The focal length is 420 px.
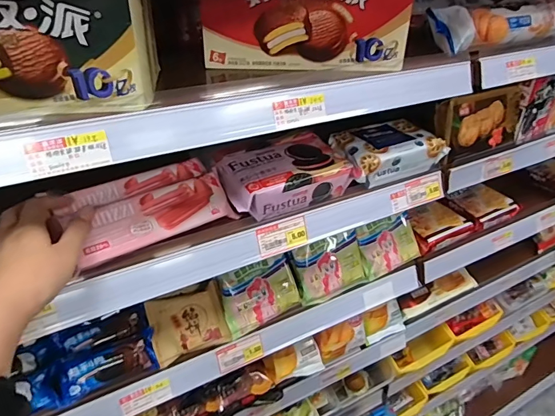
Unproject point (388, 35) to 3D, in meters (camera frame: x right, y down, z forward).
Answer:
(0.133, -0.207, 0.486)

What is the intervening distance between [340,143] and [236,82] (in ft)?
0.618

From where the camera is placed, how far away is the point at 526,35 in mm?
595

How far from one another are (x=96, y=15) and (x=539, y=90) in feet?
2.271

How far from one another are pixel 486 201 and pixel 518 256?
10.16 inches

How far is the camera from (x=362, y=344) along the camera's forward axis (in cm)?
81.3

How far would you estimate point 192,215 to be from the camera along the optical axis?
0.509 m

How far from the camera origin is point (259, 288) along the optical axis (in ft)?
2.163

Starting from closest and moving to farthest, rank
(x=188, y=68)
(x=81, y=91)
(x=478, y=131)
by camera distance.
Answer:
(x=81, y=91) → (x=188, y=68) → (x=478, y=131)

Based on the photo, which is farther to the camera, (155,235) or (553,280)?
(553,280)

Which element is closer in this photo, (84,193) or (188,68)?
(84,193)

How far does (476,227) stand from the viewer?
81.1cm

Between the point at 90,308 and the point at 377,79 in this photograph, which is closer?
the point at 90,308

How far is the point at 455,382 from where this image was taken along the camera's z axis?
1190 millimetres

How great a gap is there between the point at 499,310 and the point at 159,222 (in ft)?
3.079

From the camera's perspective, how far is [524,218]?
89.2 centimetres

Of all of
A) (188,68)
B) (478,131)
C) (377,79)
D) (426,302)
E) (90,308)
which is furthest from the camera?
(426,302)

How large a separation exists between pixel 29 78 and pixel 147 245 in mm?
208

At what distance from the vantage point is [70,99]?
37.0 cm

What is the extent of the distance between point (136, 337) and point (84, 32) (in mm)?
401

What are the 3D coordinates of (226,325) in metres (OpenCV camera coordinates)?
(-0.075, 0.171, 0.636)

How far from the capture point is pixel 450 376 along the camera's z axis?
1181mm

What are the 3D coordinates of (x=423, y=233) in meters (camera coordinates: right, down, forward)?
(0.272, 0.046, 0.782)
